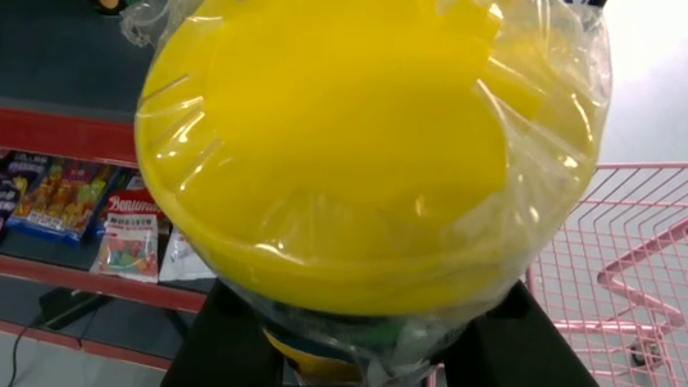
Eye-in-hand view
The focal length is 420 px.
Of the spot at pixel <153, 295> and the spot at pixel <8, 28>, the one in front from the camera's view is the spot at pixel <8, 28>.
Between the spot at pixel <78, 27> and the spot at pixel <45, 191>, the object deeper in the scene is the spot at pixel <45, 191>.
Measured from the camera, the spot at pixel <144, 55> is 400 millimetres away.
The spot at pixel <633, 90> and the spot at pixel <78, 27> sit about 2052 millimetres from each other.
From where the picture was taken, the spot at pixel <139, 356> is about 1042 millimetres away.
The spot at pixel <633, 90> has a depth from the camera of 1823 millimetres.
